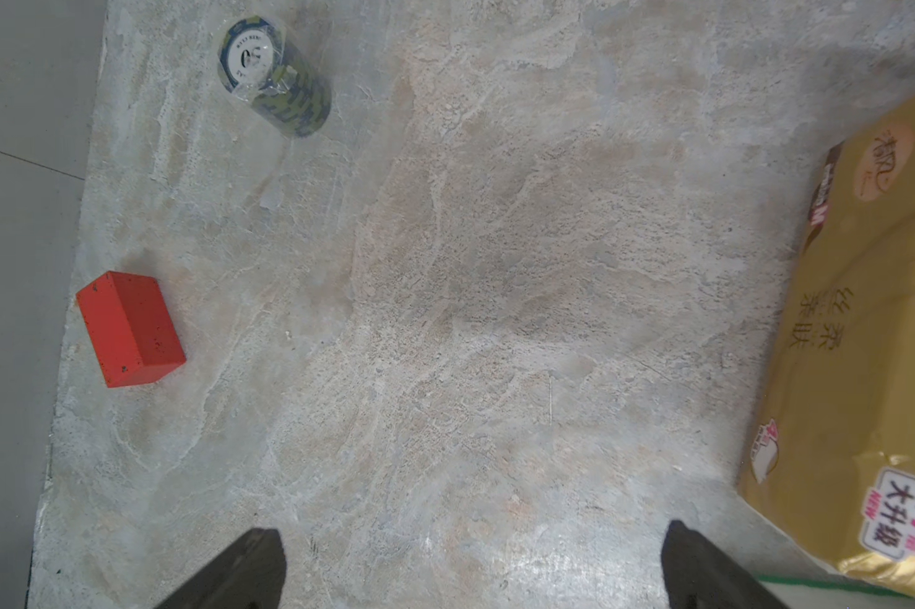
(1) how far forward must the claw go to be level with the small patterned cylinder at [273, 73]
(1) 10 in
(2) 7 in
Solution: 2
(2) What left-right and up-down translation of the end effector aligns it with the small patterned cylinder at [273, 73], leaving depth alone?
(1) right: 4 in / down: 4 in
(2) left: 4 in / up: 4 in
(3) left: 4 in / down: 4 in
(4) right: 4 in / up: 4 in
Solution: 2
(3) So is the red block at [129, 328] left of the fingers, or right of them?
(1) right
(2) left
Solution: 2
(4) If the gripper moves 10 in in the direction it points, is it still short of the red block at [129, 328], or not?
(1) No
(2) Yes
Solution: 1
